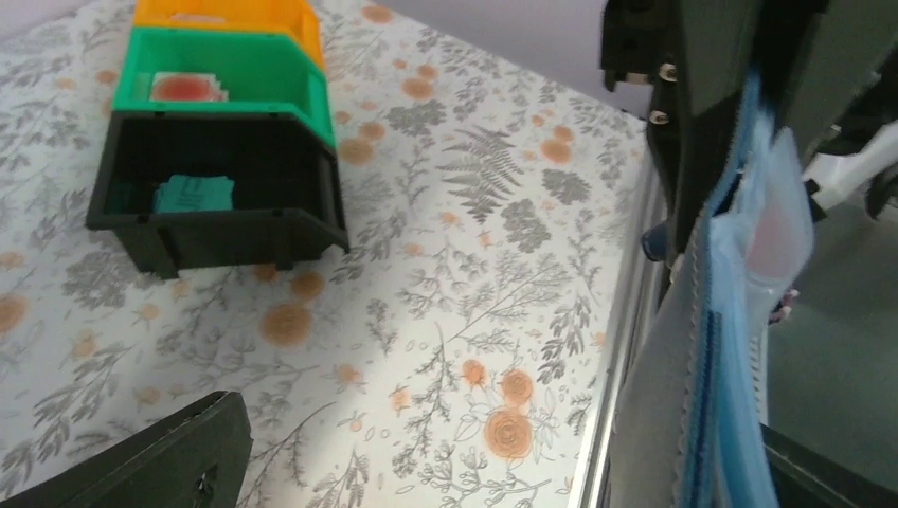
### Estimate depth: the black bin at pixel [256, 148]. Use centimetres. Roughly is fine. Tell me briefly.
Maybe 42 centimetres.

### Quick check: width of the black bin at pixel [256, 148] (centimetres)? Roughly is fine. Tell me briefly.
Roughly 13 centimetres.

